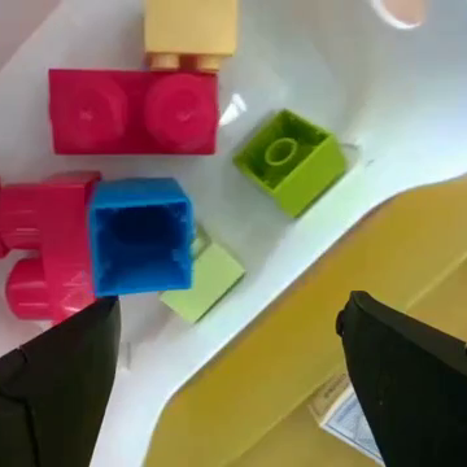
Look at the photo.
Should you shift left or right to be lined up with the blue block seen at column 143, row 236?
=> To grasp the blue block seen at column 143, row 236, the jaws have to slide left.
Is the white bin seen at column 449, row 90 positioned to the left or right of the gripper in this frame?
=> The white bin seen at column 449, row 90 lies to the gripper's right.
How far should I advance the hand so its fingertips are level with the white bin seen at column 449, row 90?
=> Along the tool axis, the white bin seen at column 449, row 90 sits beyond the tool tip by 4.6 centimeters.
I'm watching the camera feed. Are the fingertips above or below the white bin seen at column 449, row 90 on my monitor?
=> In the picture, the fingertips are below the white bin seen at column 449, row 90.
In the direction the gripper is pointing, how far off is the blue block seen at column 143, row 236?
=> Along the gripper's pointing direction, the blue block seen at column 143, row 236 lies ahead of the fingertips by 5.0 centimeters.
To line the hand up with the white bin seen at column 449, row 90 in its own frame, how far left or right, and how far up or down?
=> To center the white bin seen at column 449, row 90 on the tool axis, the gripper moves 7.3 centimeters right and 5.4 centimeters up.
